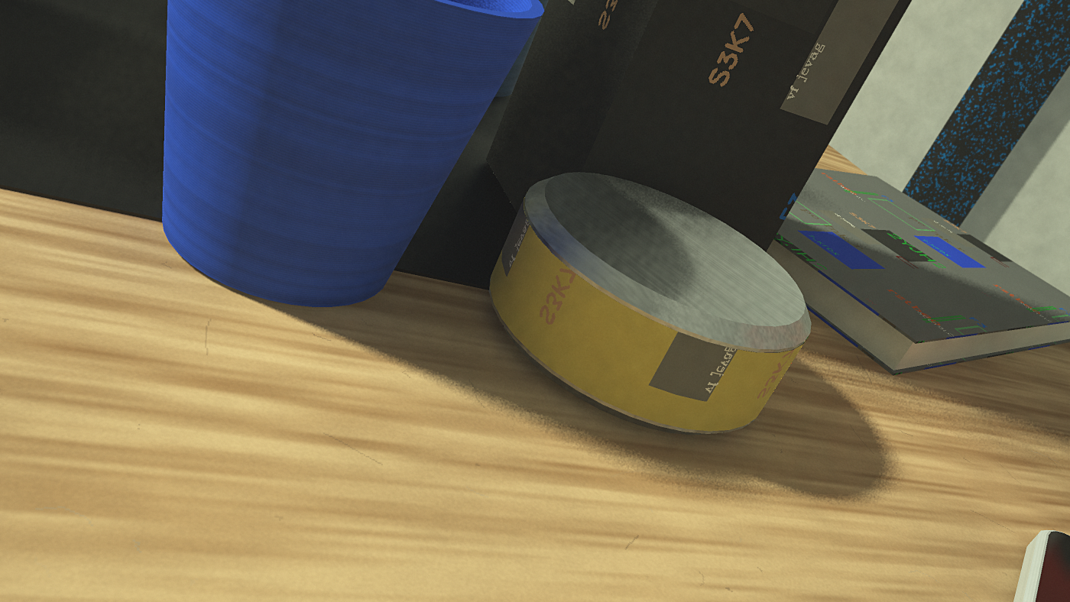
the book at (909,278) further than 8.3 in from cam
(yes/no)
Answer:
Yes
What is the distance between the camera and the can at (646,305) in inches? Leave out the unit.
Answer:
8.1
Can you tell me whether point (142,65) or point (283,280) is closer to the camera?
Answer:
point (283,280)
What distance separates point (824,219) from the camera in inches? Leave out the unit.
Answer:
16.1
is point (664,305) closer than 4 in to the camera
(yes/no)
Answer:
No
Need to know if point (428,103) is further from the camera than point (975,228). (yes/no)
Answer:
No
